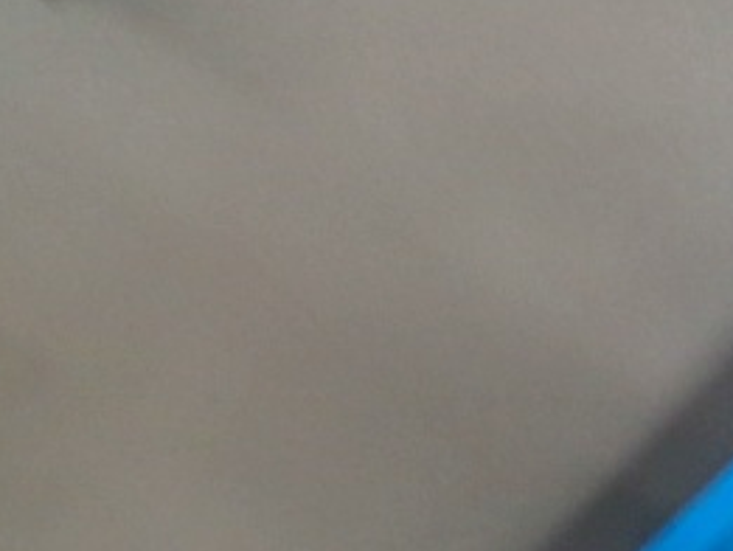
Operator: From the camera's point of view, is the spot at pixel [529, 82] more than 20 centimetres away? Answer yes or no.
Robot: Yes
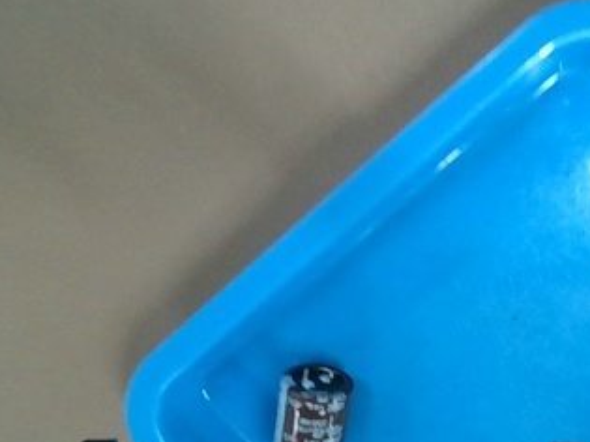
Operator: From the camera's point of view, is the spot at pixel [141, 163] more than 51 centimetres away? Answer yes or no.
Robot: No
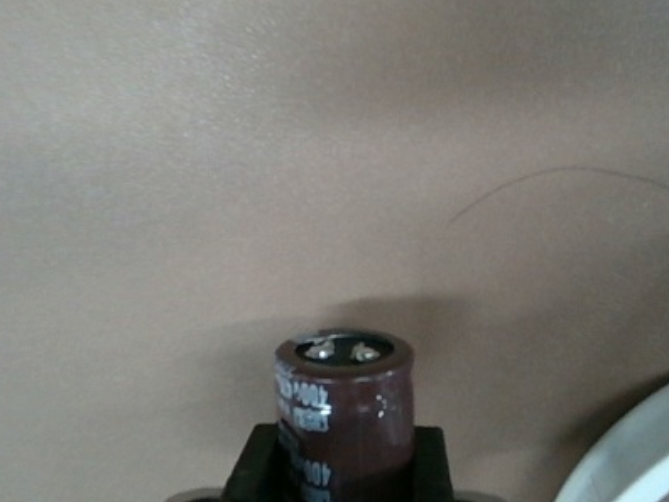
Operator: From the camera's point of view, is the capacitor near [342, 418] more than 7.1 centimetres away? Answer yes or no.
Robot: Yes
